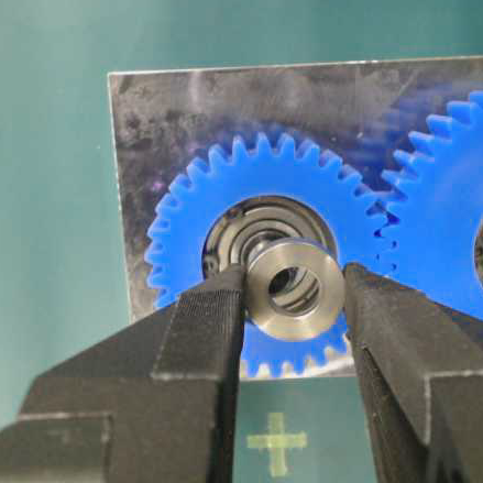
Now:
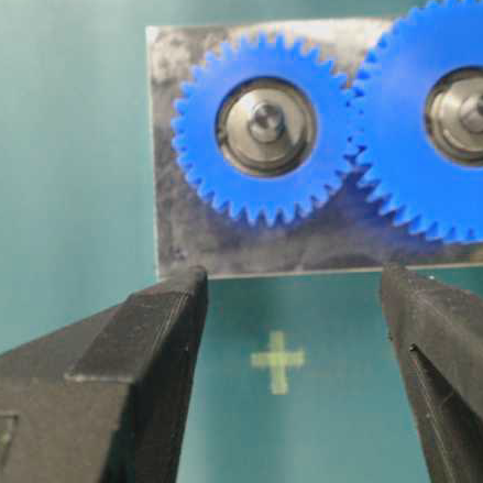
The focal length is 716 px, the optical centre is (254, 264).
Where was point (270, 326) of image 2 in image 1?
[269, 406]
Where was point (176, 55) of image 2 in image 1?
[148, 111]
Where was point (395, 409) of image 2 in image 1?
out of view
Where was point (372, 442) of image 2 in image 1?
out of view
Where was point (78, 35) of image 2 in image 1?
[17, 55]
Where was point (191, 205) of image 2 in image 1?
hidden
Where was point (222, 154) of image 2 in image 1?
hidden
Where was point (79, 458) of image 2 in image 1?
on the gripper
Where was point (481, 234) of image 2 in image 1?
out of view
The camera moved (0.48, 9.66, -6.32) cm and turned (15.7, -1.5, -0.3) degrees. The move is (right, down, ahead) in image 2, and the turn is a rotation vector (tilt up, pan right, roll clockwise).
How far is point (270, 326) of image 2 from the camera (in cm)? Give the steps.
In image 1: (269, 406)
Lens distortion: small
With the camera's turn undone = (269, 406) rotated by (-15.7, 1.5, 0.3) degrees = (289, 628)
Parallax in y = 628 - 326 = 302 px
Pixels from centre = 628 - 264 = 364 px
Depth = (focal length * move down - pixels from centre * move ahead) / parallax = (716 * 9.66 - 364 * (-6.32)) / 302 = (6916.56 - (-2300.48)) / 302 = 9217.04 / 302 = 30.5 cm
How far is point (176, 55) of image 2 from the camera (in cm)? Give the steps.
In image 1: (148, 111)
Lens distortion: small
With the camera's turn undone = (148, 111) rotated by (-15.7, 1.5, 0.3) degrees = (169, 309)
Parallax in y = 309 - 55 = 254 px
Pixels from centre = 309 - 264 = 45 px
Depth = (focal length * move down - pixels from centre * move ahead) / parallax = (716 * 9.66 - 45 * (-6.32)) / 254 = (6916.56 - (-284.4)) / 254 = 7200.96 / 254 = 28.4 cm
